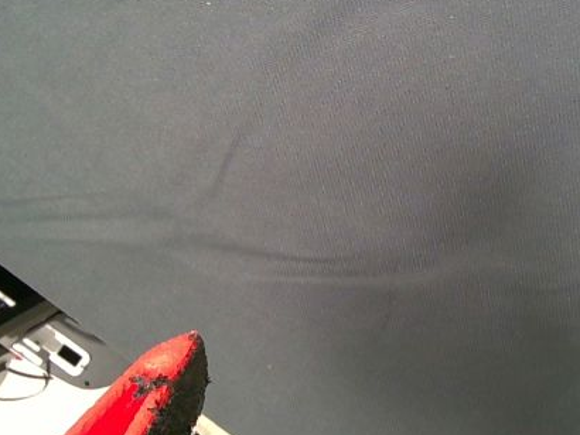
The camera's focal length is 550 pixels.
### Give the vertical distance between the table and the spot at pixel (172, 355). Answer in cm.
10.9 centimeters

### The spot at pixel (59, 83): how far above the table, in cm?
0.0 centimeters

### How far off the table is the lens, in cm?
17.9 centimeters

